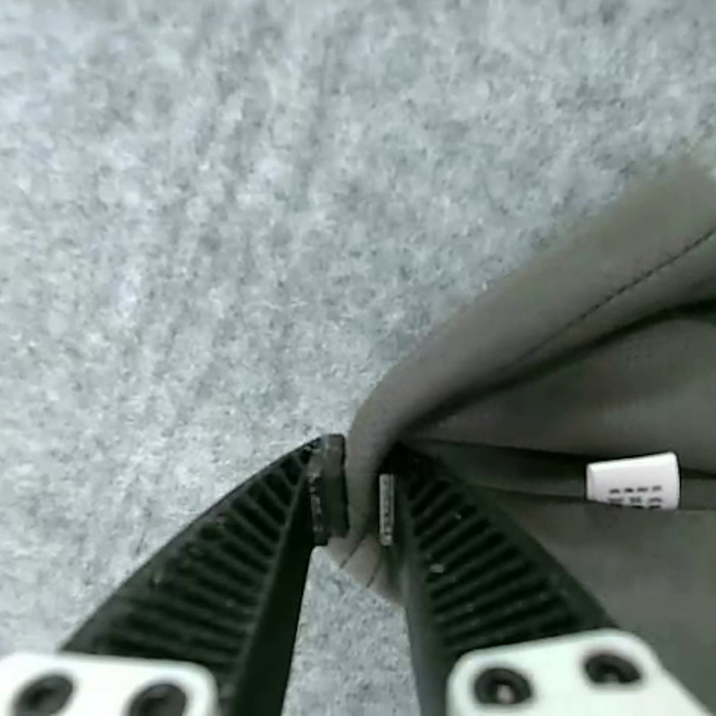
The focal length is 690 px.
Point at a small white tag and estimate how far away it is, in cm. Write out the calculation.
Position in the image: (631, 480)
Endpoints: (586, 480), (680, 480)
Span in the image = 680 − 586 = 94 px
Actual span ≈ 1.8 cm
Depth = focal length × actual span / span in the image = 690 × 1.8 / 94 = 13.2 cm
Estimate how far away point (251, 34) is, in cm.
11.7
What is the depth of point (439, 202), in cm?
12.7
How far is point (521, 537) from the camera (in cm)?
9.6
